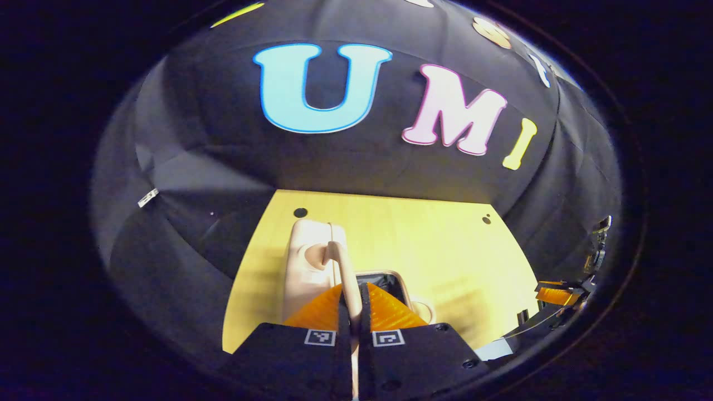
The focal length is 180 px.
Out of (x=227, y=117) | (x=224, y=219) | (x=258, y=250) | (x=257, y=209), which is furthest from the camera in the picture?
(x=257, y=209)

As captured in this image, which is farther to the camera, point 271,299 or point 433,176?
point 433,176

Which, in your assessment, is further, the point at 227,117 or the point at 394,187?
the point at 394,187

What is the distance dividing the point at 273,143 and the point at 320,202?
0.338 m

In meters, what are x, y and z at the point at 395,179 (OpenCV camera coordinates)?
(0.131, -0.108, 0.666)

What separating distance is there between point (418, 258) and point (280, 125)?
2.092 ft

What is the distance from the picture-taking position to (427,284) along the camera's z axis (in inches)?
19.20

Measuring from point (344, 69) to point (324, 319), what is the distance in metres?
0.501

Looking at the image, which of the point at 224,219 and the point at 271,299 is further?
the point at 224,219

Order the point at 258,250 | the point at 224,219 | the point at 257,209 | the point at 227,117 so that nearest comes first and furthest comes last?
the point at 227,117 → the point at 258,250 → the point at 224,219 → the point at 257,209

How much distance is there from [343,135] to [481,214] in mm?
798

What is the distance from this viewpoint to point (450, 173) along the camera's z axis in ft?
2.108

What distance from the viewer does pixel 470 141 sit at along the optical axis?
518mm

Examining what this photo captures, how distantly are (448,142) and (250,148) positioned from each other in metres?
0.661

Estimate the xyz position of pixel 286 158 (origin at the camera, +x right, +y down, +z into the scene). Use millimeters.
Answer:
(-248, -175, 554)

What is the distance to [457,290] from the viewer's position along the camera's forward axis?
46.5cm

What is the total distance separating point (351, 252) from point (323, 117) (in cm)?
46.3

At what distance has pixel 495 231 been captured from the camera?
700 millimetres

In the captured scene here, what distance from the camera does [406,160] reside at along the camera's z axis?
1.925ft

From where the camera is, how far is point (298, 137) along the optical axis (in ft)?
1.567

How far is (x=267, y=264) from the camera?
471 millimetres

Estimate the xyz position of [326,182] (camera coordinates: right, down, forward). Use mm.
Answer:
(-131, -93, 679)

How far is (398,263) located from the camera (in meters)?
0.544
